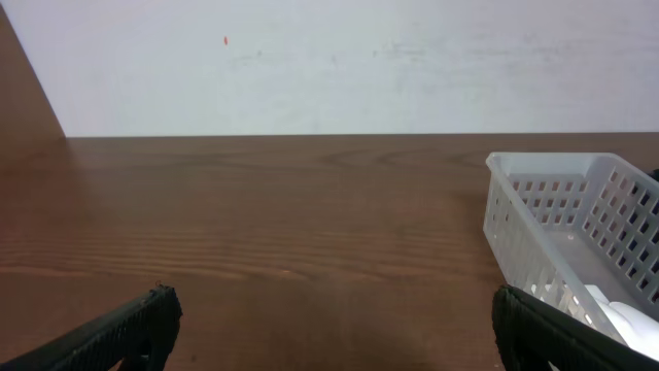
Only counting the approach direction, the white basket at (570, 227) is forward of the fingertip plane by 23.5 cm.
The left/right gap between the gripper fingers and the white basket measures 26.1 cm to the right.
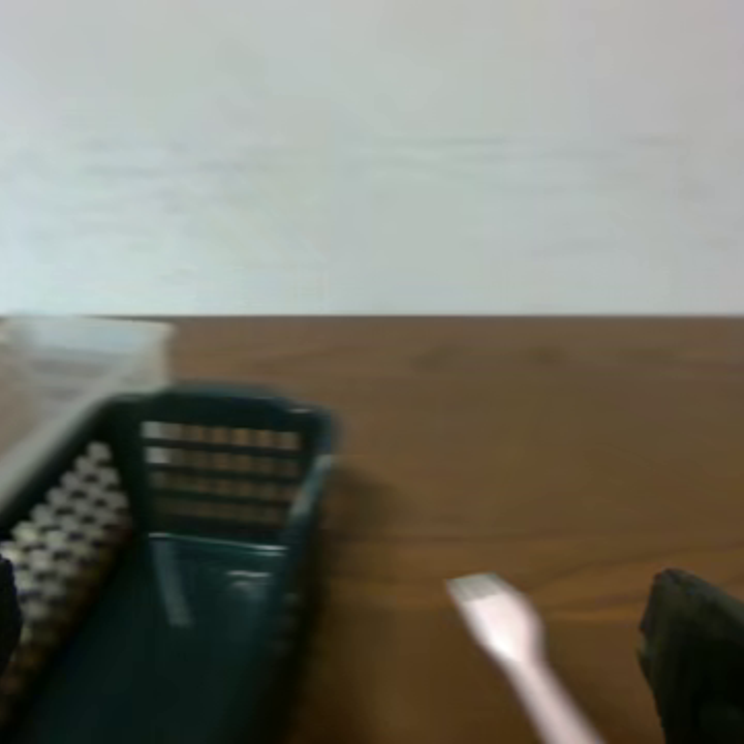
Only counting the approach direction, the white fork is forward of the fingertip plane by 16.2 cm.
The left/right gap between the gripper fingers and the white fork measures 7.9 cm to the right.
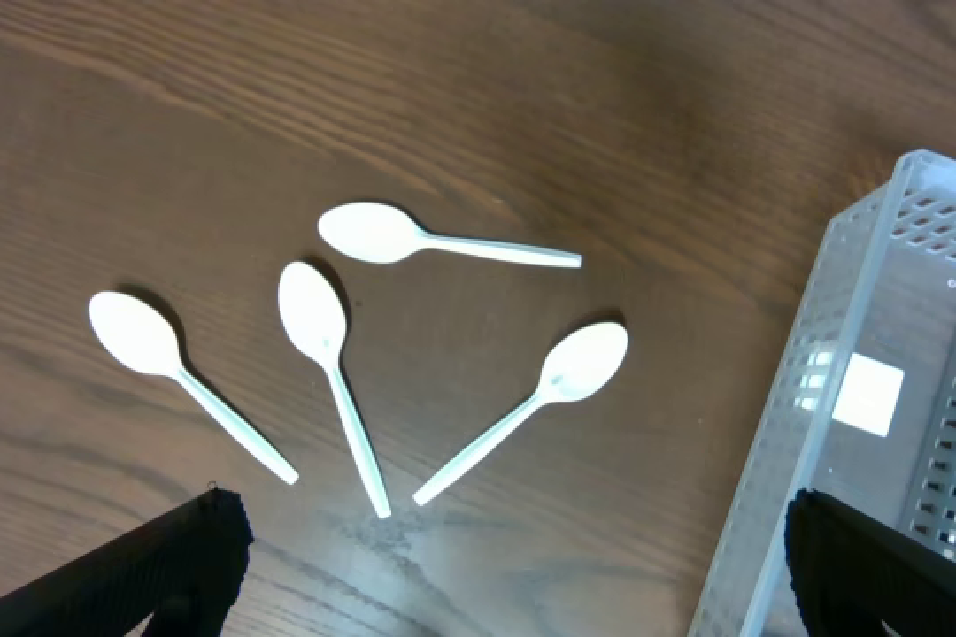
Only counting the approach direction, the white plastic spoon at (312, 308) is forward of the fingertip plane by 25.8 cm.
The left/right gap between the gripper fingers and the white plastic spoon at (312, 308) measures 12.5 cm to the left.
